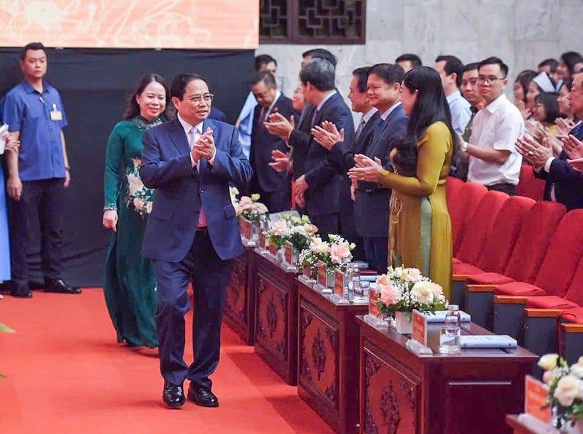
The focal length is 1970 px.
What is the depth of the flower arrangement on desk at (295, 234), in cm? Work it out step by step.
Edges: (266, 232), (317, 232)
Real size ≈ 25.9 cm
Size in pixels = 317 − 266 = 51 px
Depth = focal length × real size / size in pixels = 1970 × 25.9 / 51 = 1000.5 cm
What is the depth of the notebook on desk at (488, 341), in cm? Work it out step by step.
Edges: (460, 341), (517, 341)
Real size ≈ 18.7 cm
Size in pixels = 517 − 460 = 57 px
Depth = focal length × real size / size in pixels = 1970 × 18.7 / 57 = 646.3 cm
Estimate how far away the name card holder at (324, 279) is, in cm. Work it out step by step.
Edges: (326, 264), (322, 293)
Real size ≈ 13.2 cm
Size in pixels = √((326 − 322)² + (293 − 264)²) = 29 px
Depth = focal length × real size / size in pixels = 1970 × 13.2 / 29 = 896.7 cm
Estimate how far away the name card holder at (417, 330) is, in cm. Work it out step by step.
Edges: (413, 310), (422, 355)
Real size ≈ 15.1 cm
Size in pixels = √((422 − 413)² + (355 − 310)²) = 46 px
Depth = focal length × real size / size in pixels = 1970 × 15.1 / 46 = 646.7 cm
